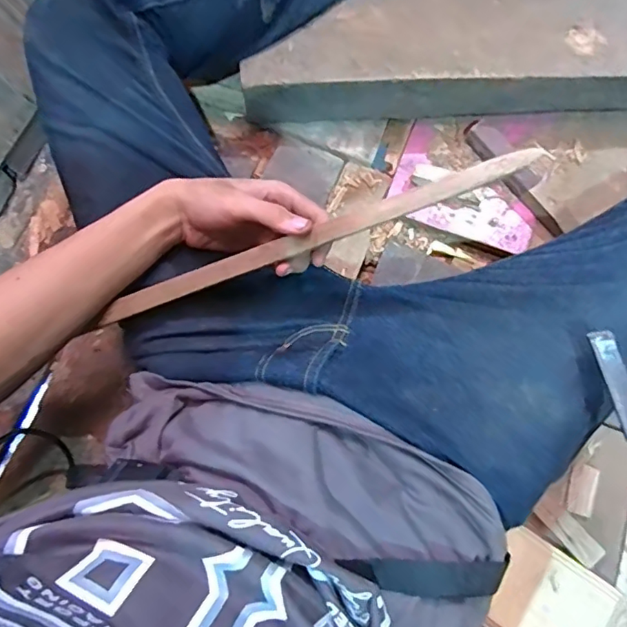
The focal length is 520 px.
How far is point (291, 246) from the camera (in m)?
0.393
